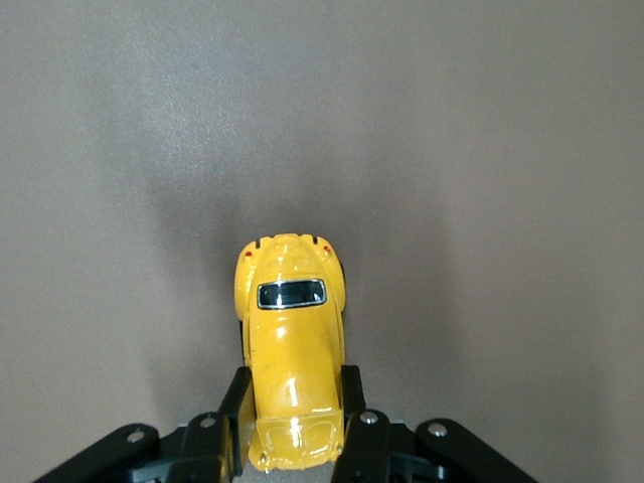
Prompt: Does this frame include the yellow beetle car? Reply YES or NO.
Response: YES

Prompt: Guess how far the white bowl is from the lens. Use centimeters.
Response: Not in this picture

